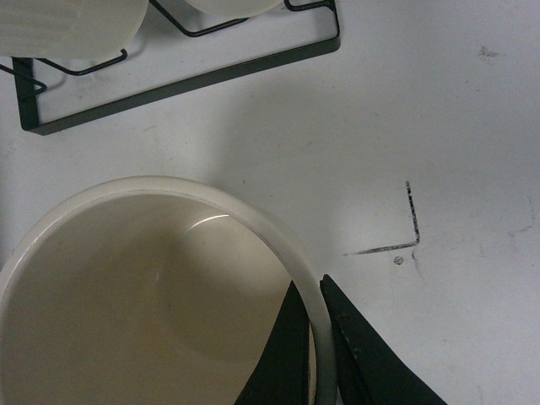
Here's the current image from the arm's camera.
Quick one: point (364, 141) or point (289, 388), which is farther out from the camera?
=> point (364, 141)
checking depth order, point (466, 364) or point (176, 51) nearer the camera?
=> point (466, 364)
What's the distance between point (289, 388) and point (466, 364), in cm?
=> 16.5 centimeters
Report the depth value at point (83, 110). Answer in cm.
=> 23.7 centimeters
